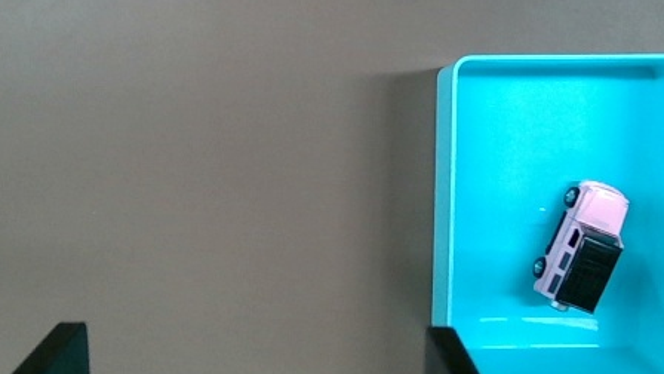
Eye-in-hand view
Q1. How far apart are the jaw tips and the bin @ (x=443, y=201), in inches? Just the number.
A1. 13.6

